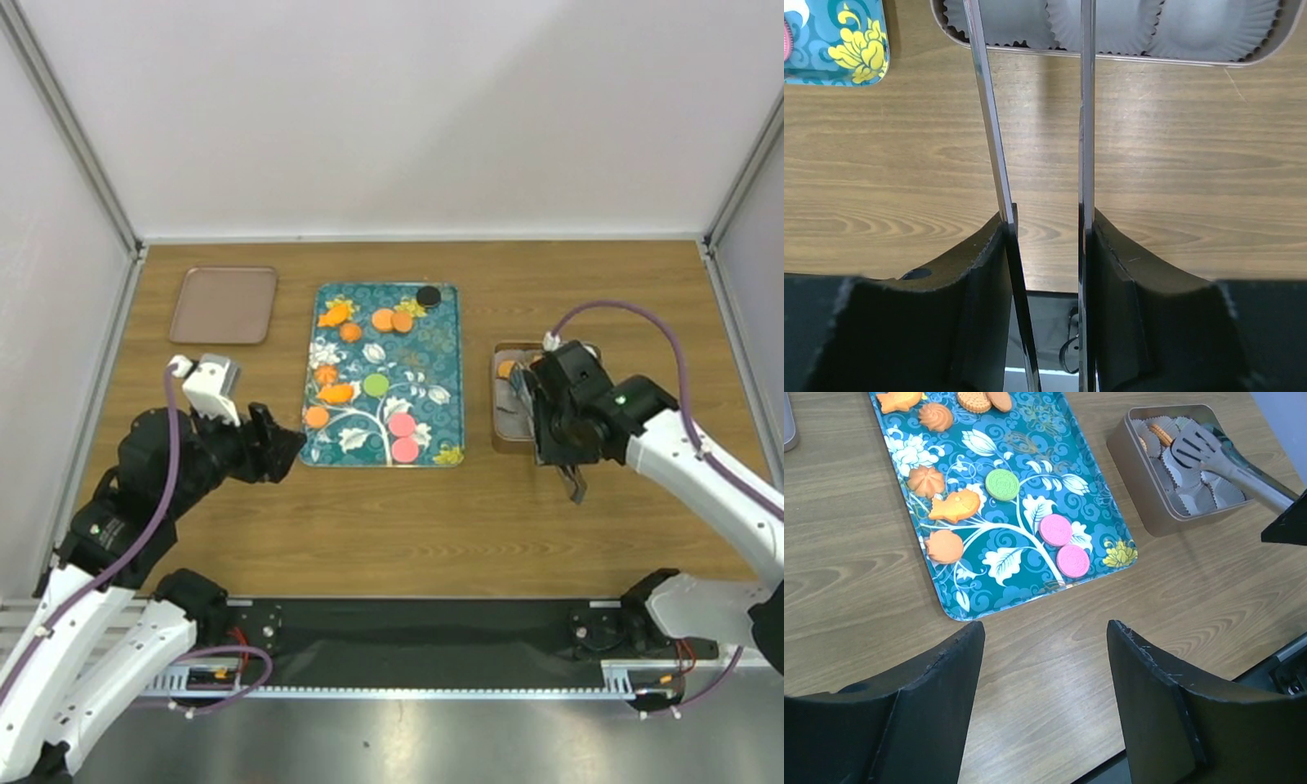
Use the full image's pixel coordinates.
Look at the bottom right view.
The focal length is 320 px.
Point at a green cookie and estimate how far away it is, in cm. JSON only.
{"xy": [1001, 483], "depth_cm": 40.2}
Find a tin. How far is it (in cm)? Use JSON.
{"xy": [1128, 444], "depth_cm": 45.4}
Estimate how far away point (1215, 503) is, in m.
0.499
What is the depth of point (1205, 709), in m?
0.059
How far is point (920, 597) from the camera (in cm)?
34.0
